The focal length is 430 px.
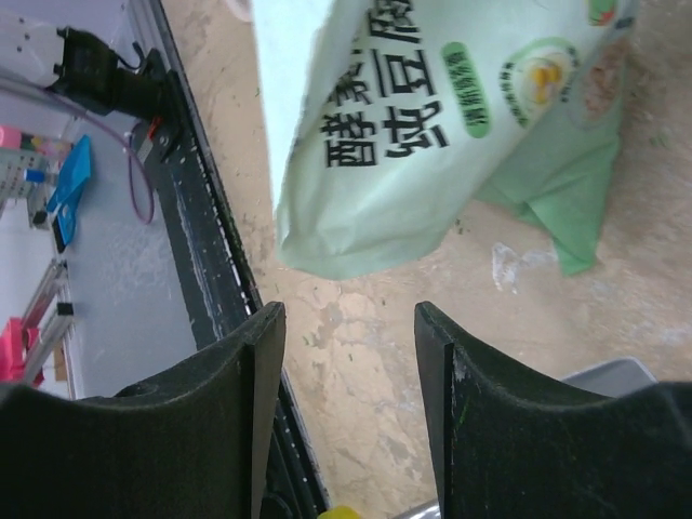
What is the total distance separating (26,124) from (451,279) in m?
1.001

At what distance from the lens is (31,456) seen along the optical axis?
1.45 inches

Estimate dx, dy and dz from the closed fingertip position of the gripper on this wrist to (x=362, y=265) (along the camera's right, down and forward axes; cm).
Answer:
(0.5, -1.6, 3.8)

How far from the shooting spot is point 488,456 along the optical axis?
0.069 meters

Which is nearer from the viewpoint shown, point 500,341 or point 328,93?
point 328,93

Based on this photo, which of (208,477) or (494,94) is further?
(494,94)

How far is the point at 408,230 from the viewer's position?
0.185 metres

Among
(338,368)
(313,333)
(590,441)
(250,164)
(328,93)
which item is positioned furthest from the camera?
(250,164)

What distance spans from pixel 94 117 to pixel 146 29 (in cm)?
23.5

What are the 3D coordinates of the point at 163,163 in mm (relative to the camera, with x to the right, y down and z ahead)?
(-283, -152, 631)

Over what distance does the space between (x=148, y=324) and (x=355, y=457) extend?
0.410m

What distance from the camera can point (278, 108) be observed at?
161mm

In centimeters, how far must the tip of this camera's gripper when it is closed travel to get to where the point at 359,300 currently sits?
22.6

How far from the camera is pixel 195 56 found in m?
0.608

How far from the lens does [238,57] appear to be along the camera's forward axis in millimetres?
532

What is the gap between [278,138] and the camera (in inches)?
6.35

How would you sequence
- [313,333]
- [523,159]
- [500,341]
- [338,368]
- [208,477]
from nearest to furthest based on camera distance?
1. [208,477]
2. [523,159]
3. [500,341]
4. [338,368]
5. [313,333]

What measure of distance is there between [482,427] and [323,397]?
1.121ft

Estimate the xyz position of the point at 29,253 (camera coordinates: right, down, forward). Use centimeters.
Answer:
(-88.5, -3.2, 114.7)

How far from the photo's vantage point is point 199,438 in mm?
66

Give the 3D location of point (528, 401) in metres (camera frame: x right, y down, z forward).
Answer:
(0.026, 0.021, 0.064)

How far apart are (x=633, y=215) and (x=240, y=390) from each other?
24.8 centimetres

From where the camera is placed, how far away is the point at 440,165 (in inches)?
7.14

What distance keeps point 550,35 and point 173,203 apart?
54.4cm

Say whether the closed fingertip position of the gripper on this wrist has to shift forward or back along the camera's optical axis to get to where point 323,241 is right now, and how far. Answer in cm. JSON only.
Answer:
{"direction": "forward", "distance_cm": 3.4}

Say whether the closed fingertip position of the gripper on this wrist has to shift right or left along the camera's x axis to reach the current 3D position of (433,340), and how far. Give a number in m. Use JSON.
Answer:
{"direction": "right", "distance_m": 0.022}

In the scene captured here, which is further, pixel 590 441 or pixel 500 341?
pixel 500 341
